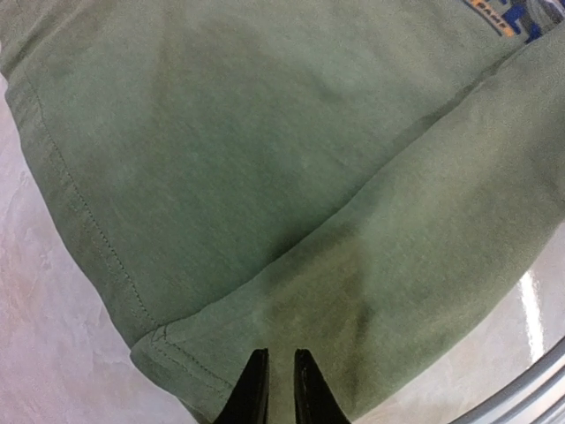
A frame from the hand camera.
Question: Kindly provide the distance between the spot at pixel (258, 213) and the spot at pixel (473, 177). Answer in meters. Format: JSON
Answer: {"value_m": 0.094}

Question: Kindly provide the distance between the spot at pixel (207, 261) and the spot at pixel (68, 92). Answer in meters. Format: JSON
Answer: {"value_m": 0.120}

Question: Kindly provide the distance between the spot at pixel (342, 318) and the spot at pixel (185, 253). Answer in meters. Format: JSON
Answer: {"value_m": 0.070}

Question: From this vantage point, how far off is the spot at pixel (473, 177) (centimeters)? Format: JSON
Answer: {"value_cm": 11.1}

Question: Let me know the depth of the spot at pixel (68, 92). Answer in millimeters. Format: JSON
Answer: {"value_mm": 127}

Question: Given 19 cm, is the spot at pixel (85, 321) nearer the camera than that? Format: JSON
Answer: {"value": true}

